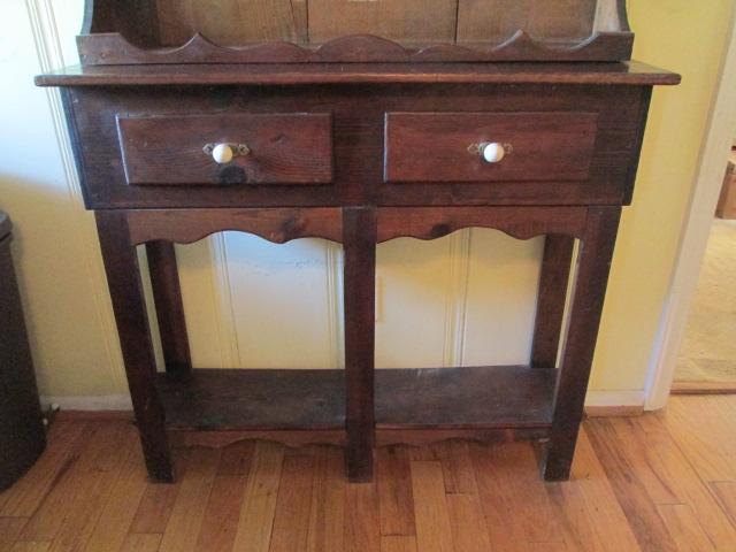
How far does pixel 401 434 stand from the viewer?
120 cm

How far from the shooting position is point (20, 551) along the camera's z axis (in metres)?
1.11

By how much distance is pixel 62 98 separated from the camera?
34.6 inches

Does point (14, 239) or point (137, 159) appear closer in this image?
point (137, 159)

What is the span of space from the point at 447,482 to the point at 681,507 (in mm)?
487

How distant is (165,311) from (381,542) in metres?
0.70

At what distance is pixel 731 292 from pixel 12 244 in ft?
7.41

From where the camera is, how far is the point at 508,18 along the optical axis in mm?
1092

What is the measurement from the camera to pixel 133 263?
1.02m

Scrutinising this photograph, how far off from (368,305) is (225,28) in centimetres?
59

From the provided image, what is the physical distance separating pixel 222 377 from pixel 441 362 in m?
0.54

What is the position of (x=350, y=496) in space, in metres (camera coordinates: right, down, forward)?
(-0.04, 0.47, 1.23)

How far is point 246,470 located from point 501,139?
0.91m

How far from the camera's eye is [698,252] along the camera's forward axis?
130cm

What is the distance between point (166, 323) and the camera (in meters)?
1.36

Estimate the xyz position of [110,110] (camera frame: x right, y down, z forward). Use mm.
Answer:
(-395, -254, 892)

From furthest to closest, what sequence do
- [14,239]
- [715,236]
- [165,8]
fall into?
1. [715,236]
2. [14,239]
3. [165,8]

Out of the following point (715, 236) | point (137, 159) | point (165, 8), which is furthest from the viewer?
point (715, 236)

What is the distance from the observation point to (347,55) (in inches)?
36.7

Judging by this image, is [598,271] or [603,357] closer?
[598,271]

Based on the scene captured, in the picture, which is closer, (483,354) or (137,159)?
(137,159)

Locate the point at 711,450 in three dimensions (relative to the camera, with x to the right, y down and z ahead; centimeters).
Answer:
(81, 41, 137)

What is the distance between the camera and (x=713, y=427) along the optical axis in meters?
1.44
